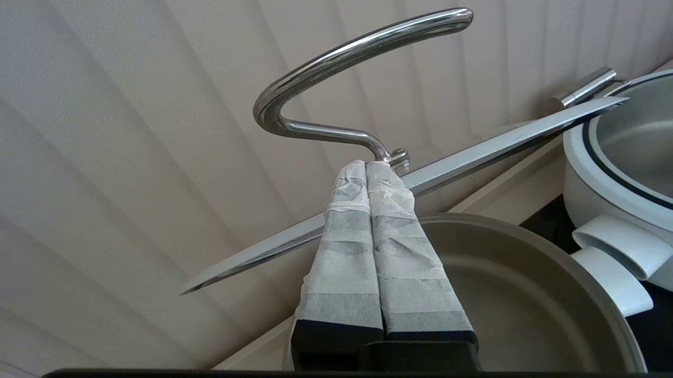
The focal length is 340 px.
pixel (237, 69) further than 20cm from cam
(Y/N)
Y
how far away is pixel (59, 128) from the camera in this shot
approx. 27.0cm
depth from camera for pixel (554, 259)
approx. 31.2cm
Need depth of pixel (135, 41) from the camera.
approx. 26.6cm
